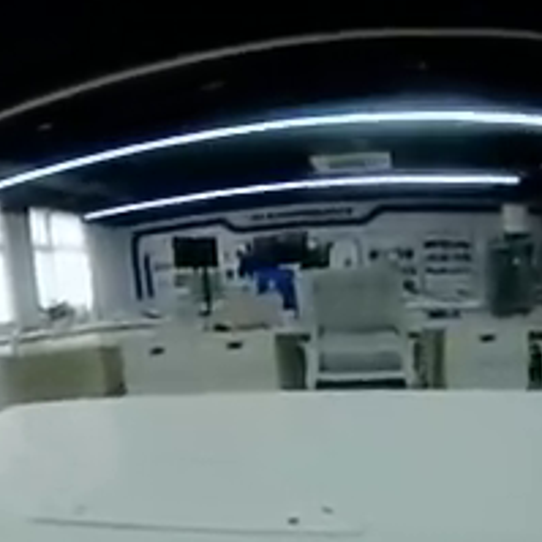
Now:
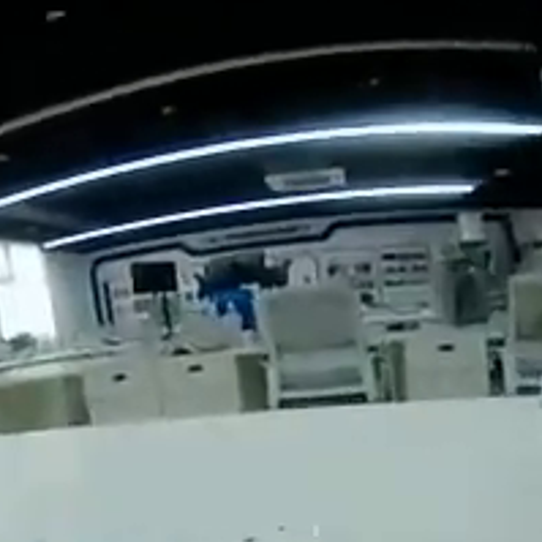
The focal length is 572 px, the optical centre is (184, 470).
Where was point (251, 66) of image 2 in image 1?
[299, 46]
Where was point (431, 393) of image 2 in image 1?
[470, 383]
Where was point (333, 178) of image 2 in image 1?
[379, 162]
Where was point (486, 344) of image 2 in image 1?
[527, 337]
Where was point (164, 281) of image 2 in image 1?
[205, 257]
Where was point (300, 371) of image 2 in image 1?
[340, 353]
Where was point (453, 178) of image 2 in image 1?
[499, 169]
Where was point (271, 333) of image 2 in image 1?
[311, 314]
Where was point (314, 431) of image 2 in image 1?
[355, 415]
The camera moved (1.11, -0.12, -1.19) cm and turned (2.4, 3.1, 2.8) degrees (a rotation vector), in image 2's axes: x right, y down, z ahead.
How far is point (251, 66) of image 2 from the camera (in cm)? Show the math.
Same point in image 1: (299, 46)
Lens distortion: too large to triangulate
Depth by eye ≈ 316.2 cm
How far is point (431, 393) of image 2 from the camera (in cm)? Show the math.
Same point in image 1: (470, 383)
Lens distortion: too large to triangulate
Depth by eye ≈ 239.2 cm
